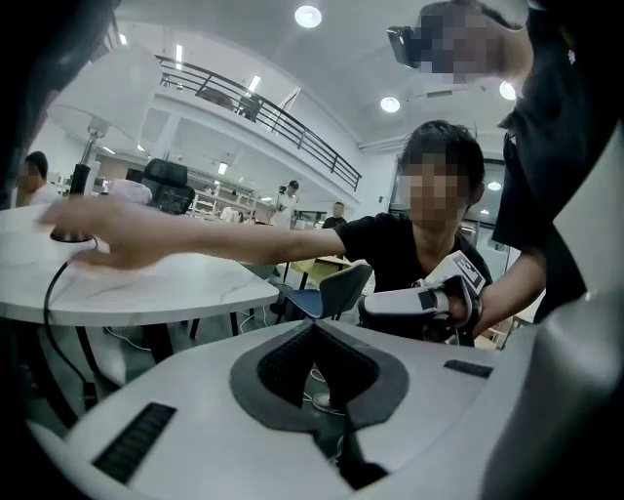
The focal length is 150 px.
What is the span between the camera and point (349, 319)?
5.914 feet

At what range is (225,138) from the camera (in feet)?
7.440

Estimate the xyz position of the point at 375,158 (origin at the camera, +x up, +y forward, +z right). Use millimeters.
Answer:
(3159, 4425, 2213)

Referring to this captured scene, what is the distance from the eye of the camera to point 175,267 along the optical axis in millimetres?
196

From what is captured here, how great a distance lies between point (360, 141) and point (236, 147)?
13.516 feet

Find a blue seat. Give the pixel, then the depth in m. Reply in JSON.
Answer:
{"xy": [327, 288], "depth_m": 0.783}

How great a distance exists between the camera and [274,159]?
2857mm

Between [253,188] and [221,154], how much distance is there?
4.770 ft

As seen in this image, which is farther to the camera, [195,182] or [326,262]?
[195,182]

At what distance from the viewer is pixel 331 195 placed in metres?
4.244

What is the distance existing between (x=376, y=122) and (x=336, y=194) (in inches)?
113.06

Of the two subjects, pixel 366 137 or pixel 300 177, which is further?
pixel 366 137

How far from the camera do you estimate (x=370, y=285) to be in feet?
6.057

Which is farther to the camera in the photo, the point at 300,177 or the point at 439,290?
the point at 300,177

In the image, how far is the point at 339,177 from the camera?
13.722 feet

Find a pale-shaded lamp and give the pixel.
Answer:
(86, 121)

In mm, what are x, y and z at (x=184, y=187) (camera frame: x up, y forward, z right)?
(487, 886, -988)

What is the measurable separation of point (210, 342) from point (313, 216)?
19.516 feet

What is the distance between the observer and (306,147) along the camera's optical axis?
11.125ft

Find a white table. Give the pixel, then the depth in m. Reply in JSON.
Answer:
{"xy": [185, 284], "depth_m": 0.162}
